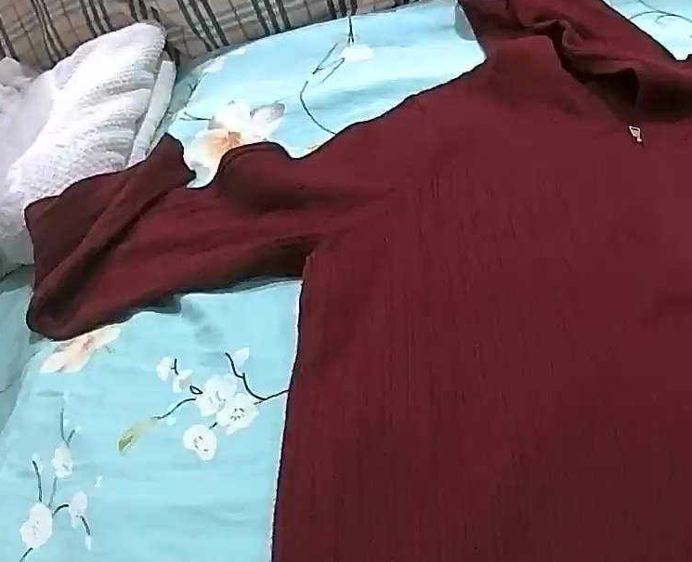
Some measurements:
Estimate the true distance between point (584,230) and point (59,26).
683mm.

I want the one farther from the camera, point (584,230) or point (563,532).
Point (584,230).

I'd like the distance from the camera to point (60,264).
434mm.

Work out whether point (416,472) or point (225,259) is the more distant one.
Point (225,259).

